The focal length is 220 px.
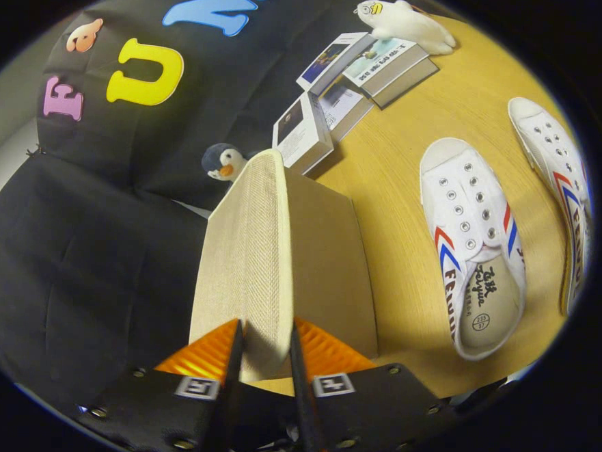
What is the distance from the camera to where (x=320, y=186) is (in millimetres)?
300

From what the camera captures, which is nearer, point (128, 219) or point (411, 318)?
point (411, 318)

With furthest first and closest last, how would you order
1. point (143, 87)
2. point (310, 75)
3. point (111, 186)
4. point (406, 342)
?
1. point (111, 186)
2. point (143, 87)
3. point (310, 75)
4. point (406, 342)

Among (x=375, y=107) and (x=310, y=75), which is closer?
(x=375, y=107)

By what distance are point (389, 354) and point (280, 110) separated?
0.848 metres

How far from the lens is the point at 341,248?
260 millimetres

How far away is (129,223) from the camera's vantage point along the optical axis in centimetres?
79.9

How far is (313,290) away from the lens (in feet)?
0.628

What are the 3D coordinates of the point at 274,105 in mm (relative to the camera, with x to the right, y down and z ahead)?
(-77, -499, 700)

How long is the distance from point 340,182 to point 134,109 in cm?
85.4

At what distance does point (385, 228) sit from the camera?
29.0cm

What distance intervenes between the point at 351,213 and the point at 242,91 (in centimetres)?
65.6

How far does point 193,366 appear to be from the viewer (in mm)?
74

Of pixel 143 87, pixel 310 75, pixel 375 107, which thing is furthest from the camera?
pixel 143 87

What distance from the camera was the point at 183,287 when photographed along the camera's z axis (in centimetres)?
83.6

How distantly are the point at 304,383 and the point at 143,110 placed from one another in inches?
39.43

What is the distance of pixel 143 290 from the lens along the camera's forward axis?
2.315ft

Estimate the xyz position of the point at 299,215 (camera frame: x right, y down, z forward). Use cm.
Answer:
(-0.1, -1.3, 23.1)

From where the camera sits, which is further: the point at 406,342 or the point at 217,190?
the point at 217,190

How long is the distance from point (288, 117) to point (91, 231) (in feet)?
3.059

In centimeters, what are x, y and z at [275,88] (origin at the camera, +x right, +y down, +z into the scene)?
(-6.4, -54.8, 63.9)

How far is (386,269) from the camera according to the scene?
27.1 centimetres

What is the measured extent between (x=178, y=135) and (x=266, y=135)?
0.364m
